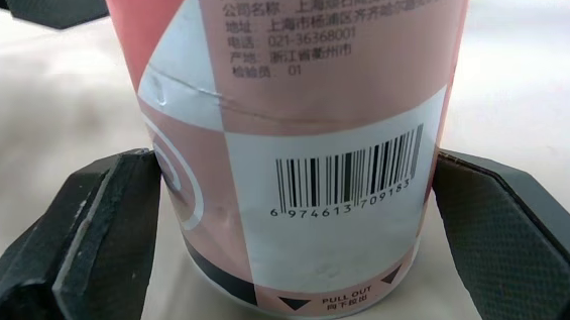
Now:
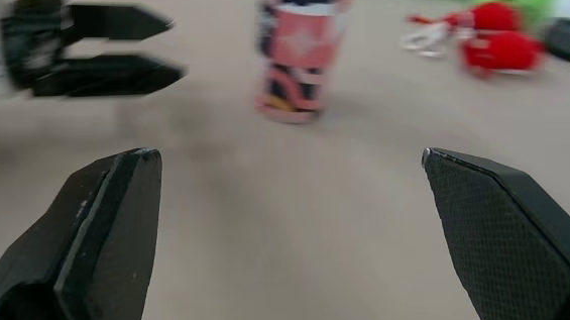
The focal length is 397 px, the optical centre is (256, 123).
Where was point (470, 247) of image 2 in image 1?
on the gripper
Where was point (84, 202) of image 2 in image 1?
on the gripper
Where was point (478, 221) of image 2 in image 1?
on the gripper
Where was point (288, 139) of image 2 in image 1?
hidden
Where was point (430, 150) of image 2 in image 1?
on the gripper
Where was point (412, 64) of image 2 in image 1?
out of view
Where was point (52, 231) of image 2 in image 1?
on the gripper
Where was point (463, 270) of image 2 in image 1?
on the gripper
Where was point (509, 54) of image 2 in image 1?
out of view
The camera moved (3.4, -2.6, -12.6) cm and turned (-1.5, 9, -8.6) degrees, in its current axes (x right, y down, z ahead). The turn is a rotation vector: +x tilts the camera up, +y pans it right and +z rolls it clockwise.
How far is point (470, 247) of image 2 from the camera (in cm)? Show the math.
Same point in image 1: it moves with the camera, so can't triangulate
Depth by eye: about 8.2 cm
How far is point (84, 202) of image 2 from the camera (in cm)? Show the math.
Same point in image 1: it moves with the camera, so can't triangulate
Depth by eye: about 6.6 cm
